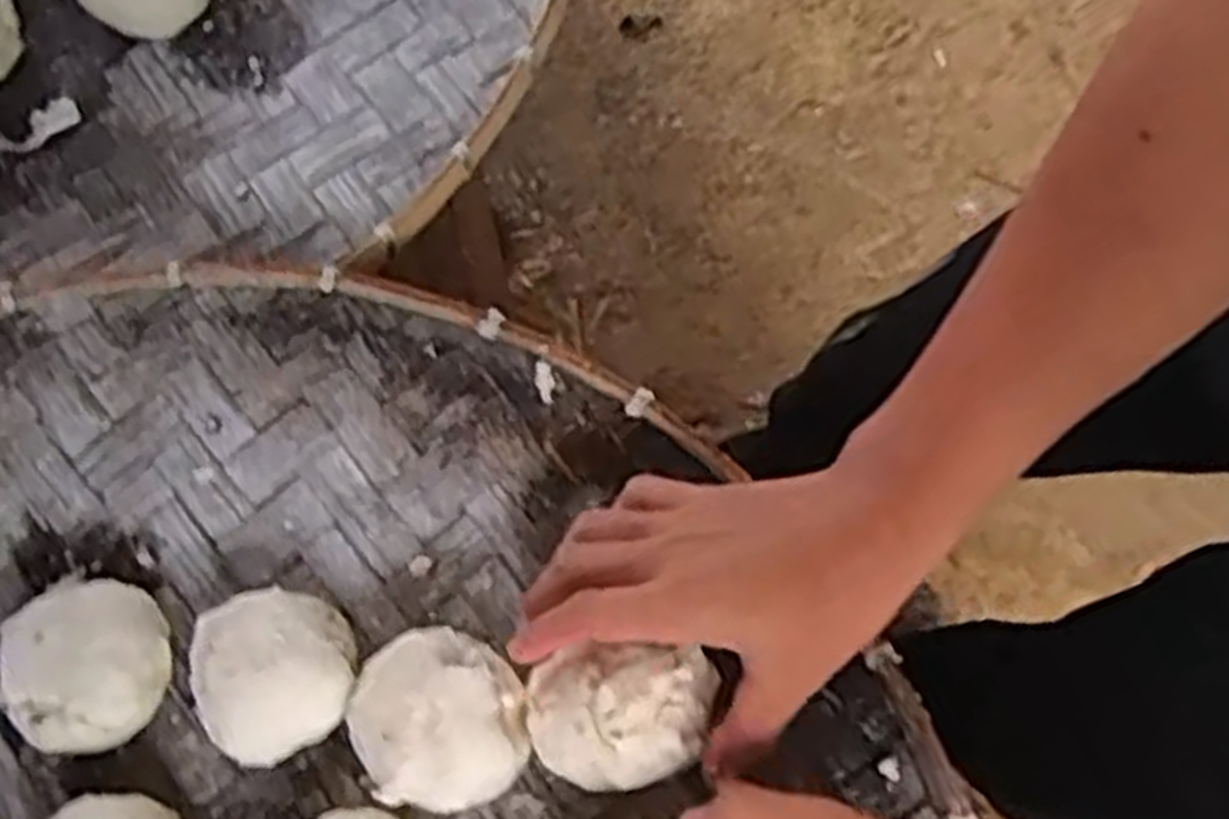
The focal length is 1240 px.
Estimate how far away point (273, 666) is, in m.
0.54
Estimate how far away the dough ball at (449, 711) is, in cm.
55.4
